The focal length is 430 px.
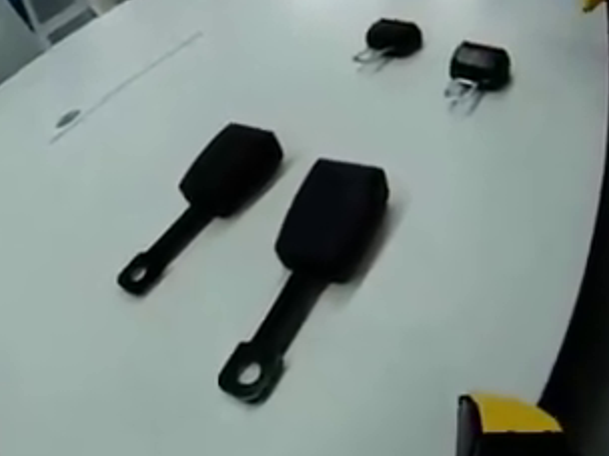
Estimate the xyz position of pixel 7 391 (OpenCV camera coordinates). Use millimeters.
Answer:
(-201, 122, 229)

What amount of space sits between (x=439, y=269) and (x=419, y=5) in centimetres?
40.7

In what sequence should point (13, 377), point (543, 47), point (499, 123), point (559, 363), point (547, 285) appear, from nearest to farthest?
point (559, 363)
point (547, 285)
point (13, 377)
point (499, 123)
point (543, 47)

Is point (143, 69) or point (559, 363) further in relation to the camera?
point (143, 69)

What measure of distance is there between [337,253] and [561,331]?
13.6 centimetres

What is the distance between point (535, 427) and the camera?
8.5 cm

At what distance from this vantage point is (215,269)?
27.4cm

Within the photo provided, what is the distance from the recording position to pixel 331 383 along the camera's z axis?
8.18 inches

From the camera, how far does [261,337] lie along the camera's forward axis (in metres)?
0.228

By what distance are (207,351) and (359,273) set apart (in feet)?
0.324

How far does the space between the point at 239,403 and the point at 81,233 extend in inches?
8.55

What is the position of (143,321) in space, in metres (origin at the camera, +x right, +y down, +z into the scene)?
(-0.102, 0.062, 0.255)

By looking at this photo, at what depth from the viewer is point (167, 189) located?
342 mm

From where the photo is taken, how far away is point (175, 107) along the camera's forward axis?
1.448 ft

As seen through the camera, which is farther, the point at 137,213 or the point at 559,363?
the point at 137,213

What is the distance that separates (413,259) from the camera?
247mm

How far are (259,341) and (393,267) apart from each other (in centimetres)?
8.8

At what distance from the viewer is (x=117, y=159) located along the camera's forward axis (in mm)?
397

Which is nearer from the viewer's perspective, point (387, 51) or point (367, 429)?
point (367, 429)

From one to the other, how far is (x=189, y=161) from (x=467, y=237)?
0.242 metres

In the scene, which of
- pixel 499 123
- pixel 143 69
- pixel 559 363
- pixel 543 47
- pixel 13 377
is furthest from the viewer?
pixel 143 69

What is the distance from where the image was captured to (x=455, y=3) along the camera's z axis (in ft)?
1.564

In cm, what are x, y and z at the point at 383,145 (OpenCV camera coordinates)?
(6.2, -6.2, 31.9)
